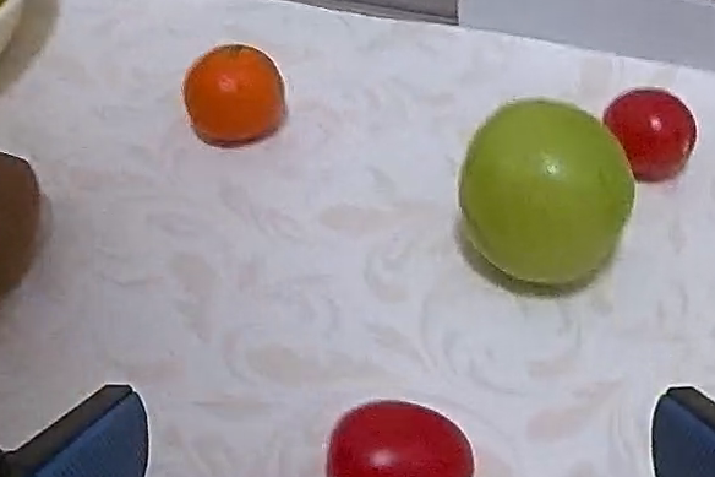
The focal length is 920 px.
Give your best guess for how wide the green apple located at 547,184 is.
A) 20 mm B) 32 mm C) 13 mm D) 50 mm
D)
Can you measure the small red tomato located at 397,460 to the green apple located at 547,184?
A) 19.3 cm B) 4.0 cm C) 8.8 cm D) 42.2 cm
C)
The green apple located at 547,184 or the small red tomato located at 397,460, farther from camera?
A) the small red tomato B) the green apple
B)
